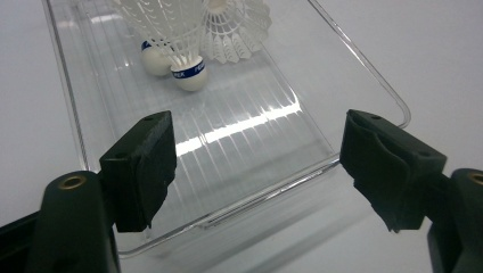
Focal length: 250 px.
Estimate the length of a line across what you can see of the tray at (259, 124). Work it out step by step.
True size ≈ 27.5 cm
Opposite edges: (74, 132), (359, 51)
Apparent size = √((359 − 74)² + (132 − 51)²) = 296 px
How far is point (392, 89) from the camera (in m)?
0.244
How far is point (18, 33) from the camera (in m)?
0.214
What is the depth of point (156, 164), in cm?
8.4
